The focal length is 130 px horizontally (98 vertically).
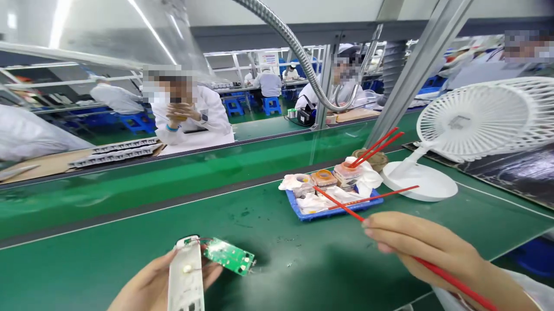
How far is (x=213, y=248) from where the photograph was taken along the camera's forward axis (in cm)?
21.2

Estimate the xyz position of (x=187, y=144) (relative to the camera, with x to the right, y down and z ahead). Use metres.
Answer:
(-0.513, -0.080, 0.768)

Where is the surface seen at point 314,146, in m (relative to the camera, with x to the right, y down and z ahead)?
(0.254, -0.075, 0.907)

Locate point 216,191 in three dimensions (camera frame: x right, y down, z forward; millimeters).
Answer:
(-204, 161, 448)

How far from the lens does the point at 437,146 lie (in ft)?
0.925

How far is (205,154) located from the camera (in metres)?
0.871

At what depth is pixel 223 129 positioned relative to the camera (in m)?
0.767

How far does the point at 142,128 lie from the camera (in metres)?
3.238

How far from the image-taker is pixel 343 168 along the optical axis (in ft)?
1.081

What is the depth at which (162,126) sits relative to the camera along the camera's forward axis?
69.2 centimetres

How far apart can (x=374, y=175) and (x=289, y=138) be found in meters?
0.678

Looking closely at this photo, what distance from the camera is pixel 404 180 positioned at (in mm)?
373

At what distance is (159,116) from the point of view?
704 mm

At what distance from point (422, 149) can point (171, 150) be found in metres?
0.965

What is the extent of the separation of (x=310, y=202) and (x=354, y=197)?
4.27 inches
